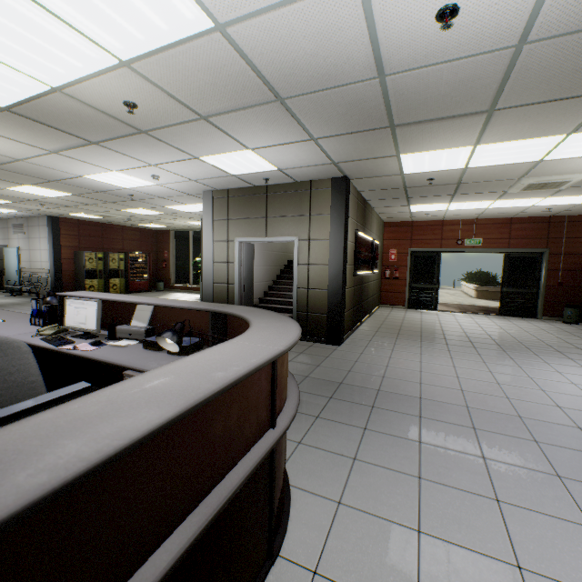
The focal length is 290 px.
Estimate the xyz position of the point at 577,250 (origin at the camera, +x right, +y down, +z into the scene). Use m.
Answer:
(8.83, -1.25, 8.95)

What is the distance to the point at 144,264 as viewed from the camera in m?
14.6

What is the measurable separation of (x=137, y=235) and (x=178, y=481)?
1633 centimetres

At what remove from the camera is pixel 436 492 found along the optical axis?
6.89ft

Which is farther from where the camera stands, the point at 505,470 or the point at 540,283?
the point at 540,283

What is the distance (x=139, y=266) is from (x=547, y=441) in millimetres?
15504

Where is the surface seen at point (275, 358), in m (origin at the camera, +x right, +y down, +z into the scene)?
(-0.07, 0.31, 1.33)

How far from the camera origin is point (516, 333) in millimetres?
7340

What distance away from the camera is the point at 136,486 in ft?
2.54

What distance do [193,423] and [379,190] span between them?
6.57 metres

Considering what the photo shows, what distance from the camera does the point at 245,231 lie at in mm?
6535

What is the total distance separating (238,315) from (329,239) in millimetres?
3799

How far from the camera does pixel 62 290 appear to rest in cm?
1195

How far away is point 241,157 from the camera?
183 inches

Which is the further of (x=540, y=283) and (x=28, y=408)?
(x=540, y=283)

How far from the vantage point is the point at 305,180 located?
585 cm

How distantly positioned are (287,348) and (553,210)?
411 inches

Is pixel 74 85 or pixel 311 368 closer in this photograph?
pixel 74 85

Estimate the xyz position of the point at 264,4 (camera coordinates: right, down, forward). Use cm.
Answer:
(-17, -186, 189)

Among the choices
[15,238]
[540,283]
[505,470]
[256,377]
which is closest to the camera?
[256,377]

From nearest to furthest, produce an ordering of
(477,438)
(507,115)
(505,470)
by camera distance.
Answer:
1. (505,470)
2. (477,438)
3. (507,115)

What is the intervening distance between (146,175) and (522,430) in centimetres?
698

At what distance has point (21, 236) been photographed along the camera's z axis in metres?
12.5
